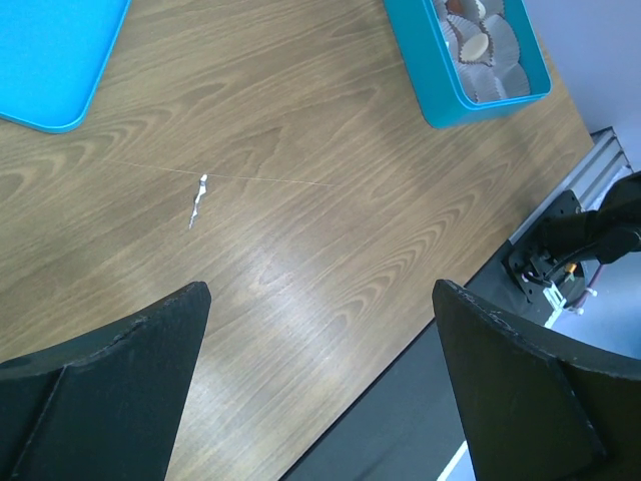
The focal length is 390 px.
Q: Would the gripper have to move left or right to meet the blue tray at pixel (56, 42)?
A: Left.
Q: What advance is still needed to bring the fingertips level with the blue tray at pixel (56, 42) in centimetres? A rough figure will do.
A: 22 cm.
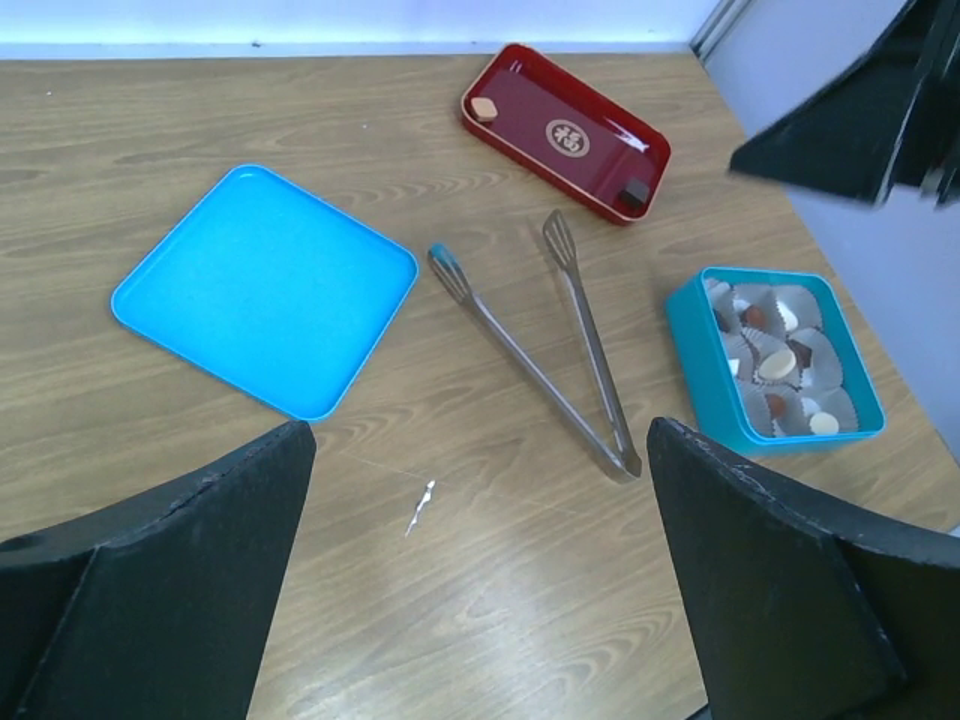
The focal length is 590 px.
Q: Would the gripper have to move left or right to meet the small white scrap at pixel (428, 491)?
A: Left.
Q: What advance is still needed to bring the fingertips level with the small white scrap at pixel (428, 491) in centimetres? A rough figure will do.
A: 13 cm.
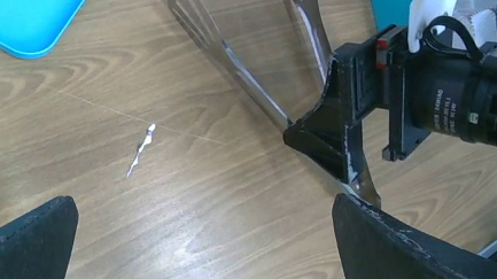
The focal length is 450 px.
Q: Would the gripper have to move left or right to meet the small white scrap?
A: Left.
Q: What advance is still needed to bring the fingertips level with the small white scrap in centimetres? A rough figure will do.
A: 16 cm.
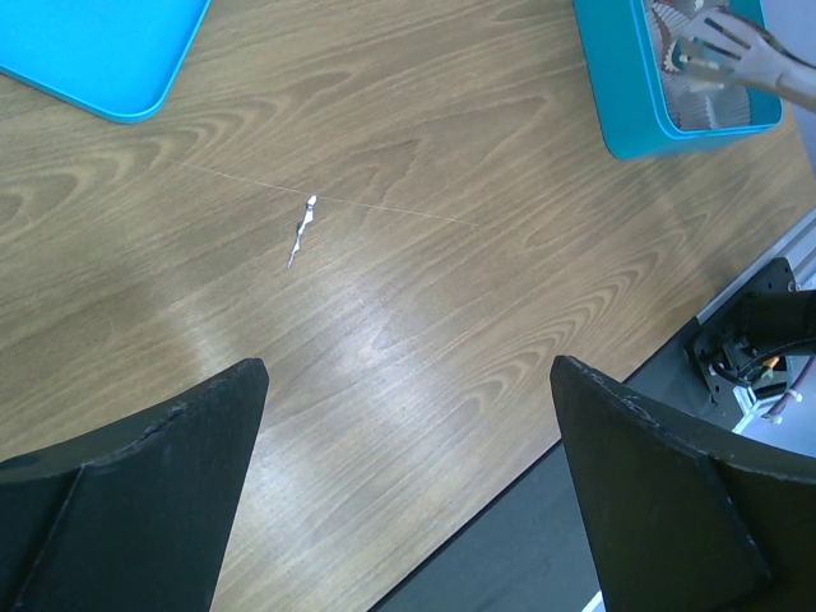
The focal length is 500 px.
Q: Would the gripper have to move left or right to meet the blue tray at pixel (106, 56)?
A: Left.
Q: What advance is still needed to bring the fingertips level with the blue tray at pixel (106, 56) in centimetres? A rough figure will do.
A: 19 cm.
